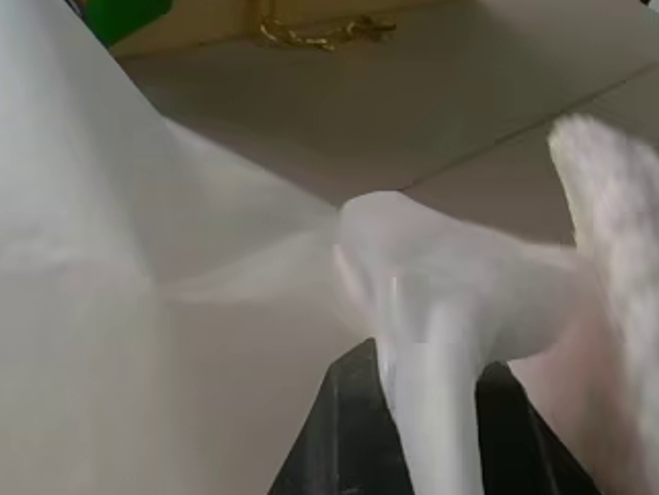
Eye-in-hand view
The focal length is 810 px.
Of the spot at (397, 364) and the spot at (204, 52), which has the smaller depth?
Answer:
the spot at (397, 364)
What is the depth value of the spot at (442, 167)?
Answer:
about 0.345 m
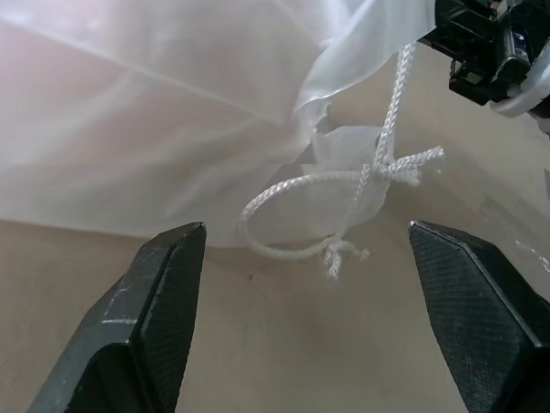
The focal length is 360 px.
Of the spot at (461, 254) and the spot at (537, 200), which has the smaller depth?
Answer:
the spot at (461, 254)
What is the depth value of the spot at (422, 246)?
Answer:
about 0.096 m
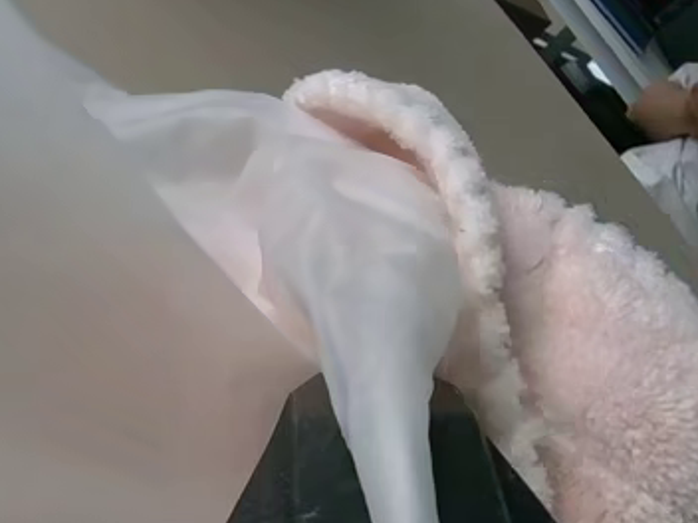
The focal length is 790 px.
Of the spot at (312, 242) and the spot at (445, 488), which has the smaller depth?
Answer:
the spot at (445, 488)
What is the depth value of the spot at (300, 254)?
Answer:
about 0.092 m
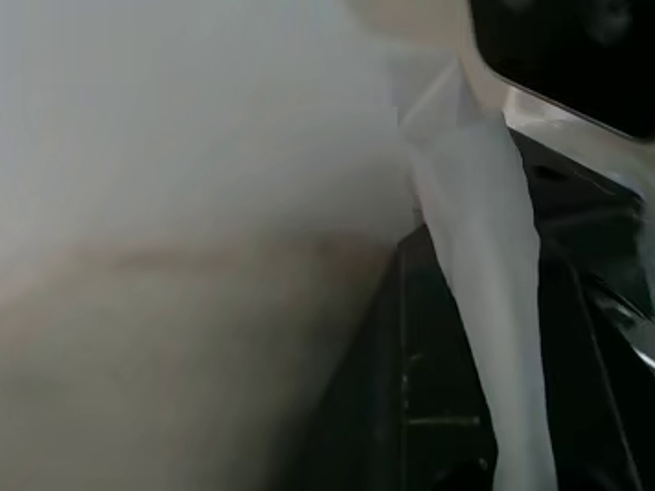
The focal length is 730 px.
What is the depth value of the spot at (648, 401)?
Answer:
about 0.062 m
